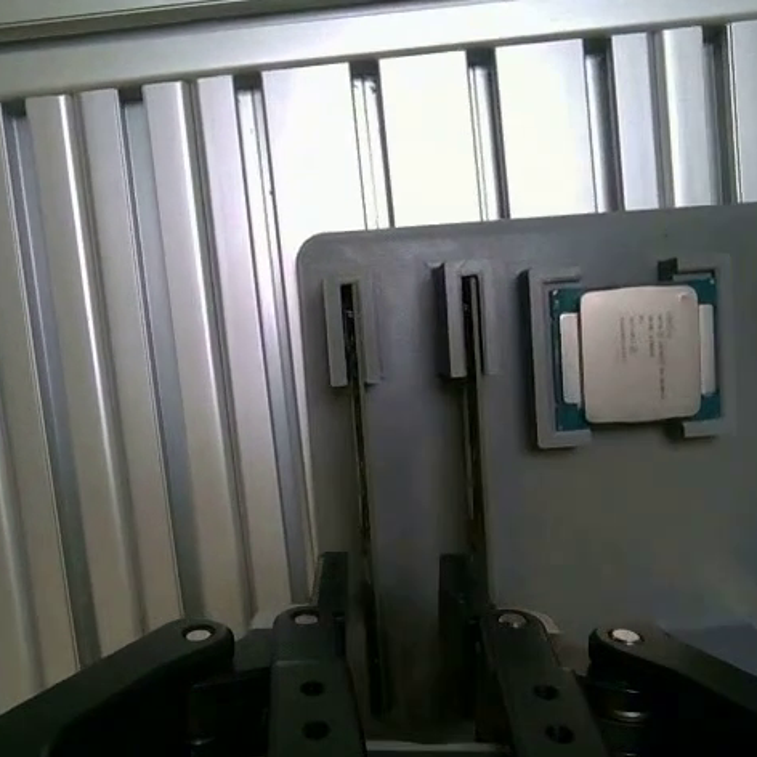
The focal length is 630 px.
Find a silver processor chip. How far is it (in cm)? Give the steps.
Pixel: (639, 329)
Endpoints: (637, 288), (643, 421)
Size in the image = sqrt((643 - 637)^2 + (421 - 288)^2) = 133 px
Physical size ≈ 4.2 cm
Distance from the camera = focal length * physical size / size in the image = 630 * 4.2 / 133 = 19.9 cm
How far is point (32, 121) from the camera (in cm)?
21.7
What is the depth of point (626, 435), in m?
0.211
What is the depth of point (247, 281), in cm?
22.0
